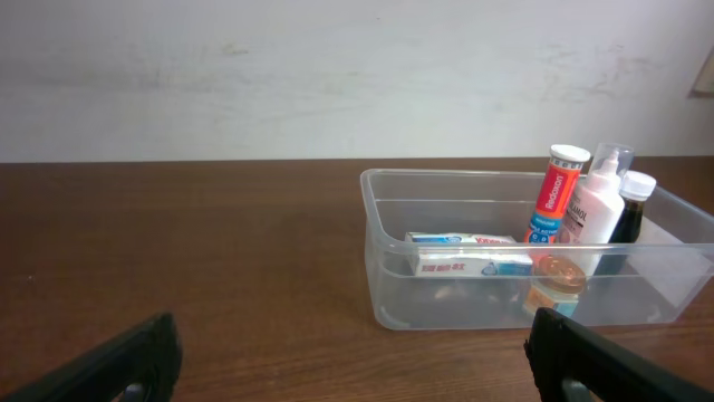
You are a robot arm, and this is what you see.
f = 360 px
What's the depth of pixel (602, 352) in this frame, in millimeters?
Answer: From the viewpoint of this photo, pixel (602, 352) is 69 mm away.
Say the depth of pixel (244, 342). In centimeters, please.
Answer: From where the picture was taken, pixel (244, 342) is about 29.4 cm away.
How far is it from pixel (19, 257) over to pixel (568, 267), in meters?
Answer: Pixel (19, 257) and pixel (568, 267) are 0.516 m apart.
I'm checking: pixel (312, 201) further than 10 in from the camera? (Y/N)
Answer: Y
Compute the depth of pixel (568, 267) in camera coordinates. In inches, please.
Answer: Along the camera's viewing axis, pixel (568, 267) is 11.3 in out.
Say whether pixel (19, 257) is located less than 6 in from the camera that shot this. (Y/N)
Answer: N
